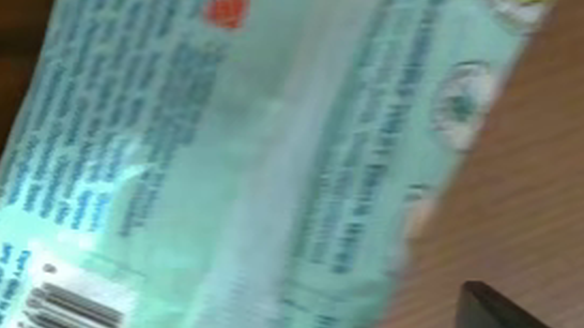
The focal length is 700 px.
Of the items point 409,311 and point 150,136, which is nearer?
point 150,136

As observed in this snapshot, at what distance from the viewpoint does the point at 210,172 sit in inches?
3.87

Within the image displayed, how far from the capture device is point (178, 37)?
3.73 inches

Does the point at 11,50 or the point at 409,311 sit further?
the point at 409,311

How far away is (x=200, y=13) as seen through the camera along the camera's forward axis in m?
0.094

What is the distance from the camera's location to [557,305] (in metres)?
0.210

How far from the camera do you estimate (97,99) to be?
0.095 m

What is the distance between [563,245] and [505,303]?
12.2cm

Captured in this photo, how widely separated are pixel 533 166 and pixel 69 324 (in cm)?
12.8

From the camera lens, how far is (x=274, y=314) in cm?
10.3

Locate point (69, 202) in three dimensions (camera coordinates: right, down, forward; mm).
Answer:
(-32, 6, 98)

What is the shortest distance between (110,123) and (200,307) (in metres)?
0.030

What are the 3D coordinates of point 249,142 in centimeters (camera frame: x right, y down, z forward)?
(-0.6, -0.3, 9.7)

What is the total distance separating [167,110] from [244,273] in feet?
0.084

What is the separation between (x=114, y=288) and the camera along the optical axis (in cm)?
10.1

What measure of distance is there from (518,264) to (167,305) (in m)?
0.121

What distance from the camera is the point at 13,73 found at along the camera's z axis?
113mm

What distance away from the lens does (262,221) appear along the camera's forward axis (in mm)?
99

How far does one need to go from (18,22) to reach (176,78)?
3.5cm

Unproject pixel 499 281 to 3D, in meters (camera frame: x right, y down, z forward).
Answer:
(0.054, 0.030, 0.194)
